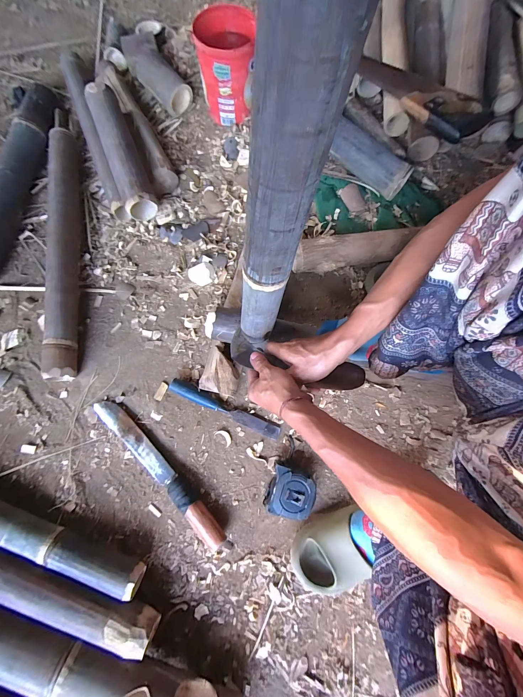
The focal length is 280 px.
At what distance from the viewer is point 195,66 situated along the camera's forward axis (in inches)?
28.03

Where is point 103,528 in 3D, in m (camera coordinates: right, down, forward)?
(-0.282, 0.322, 0.492)

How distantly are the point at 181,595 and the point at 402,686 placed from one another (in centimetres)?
35.1

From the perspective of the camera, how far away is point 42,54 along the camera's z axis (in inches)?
29.30

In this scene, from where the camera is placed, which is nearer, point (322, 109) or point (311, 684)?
point (322, 109)

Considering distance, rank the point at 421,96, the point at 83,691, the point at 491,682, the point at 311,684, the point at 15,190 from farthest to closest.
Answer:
the point at 15,190, the point at 421,96, the point at 311,684, the point at 83,691, the point at 491,682

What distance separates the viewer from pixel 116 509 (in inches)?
19.77

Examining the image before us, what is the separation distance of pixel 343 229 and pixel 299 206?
1.553 feet

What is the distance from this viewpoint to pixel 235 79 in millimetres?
606

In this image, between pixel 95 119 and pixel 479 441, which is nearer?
pixel 479 441

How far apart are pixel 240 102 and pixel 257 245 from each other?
0.63 meters

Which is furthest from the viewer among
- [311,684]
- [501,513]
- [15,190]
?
[15,190]

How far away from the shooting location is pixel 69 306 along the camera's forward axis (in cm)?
55.2

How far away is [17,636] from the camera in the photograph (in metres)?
0.40

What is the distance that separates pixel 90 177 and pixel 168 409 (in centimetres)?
60.3

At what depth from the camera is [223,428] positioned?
1.754 ft

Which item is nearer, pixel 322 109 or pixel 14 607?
pixel 322 109

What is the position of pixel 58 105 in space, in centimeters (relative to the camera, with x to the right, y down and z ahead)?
(-52.9, -63.4, 71.7)

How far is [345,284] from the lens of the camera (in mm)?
611

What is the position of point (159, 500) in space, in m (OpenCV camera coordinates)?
(-0.189, 0.281, 0.508)

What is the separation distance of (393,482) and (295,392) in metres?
0.14

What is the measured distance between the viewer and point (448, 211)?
1.031ft

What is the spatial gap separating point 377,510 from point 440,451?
0.36 metres
